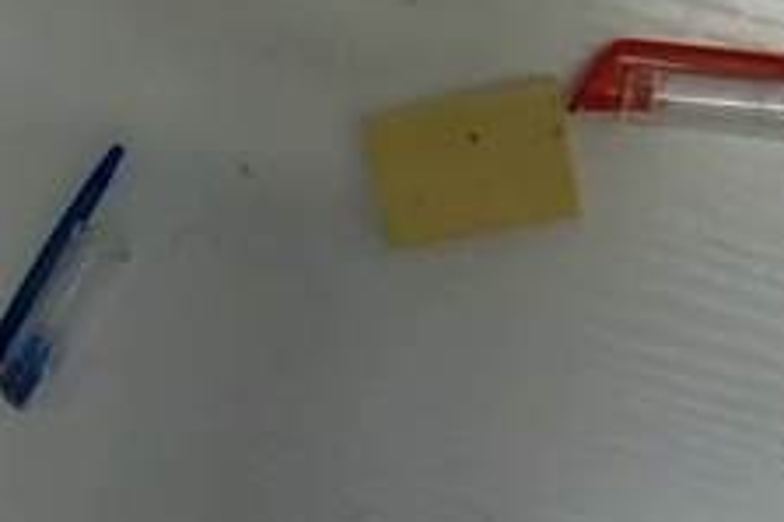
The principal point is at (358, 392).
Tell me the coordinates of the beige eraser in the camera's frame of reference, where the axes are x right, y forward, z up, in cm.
(1.9, 22.1, 3.7)
